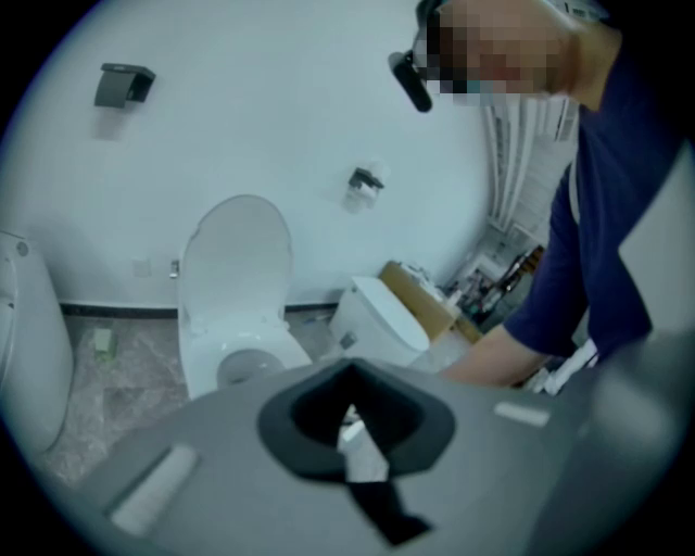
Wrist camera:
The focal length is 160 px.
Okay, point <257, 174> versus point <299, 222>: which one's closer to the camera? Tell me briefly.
Point <257, 174>.

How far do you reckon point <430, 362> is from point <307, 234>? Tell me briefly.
About 193.9 cm, straight-line.

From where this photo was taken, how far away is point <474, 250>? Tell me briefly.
About 399.5 cm.

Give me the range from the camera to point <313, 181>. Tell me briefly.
About 69.4 cm.

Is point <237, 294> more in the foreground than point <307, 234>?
yep

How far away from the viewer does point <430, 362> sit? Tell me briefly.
Somewhere near 171.1 cm.

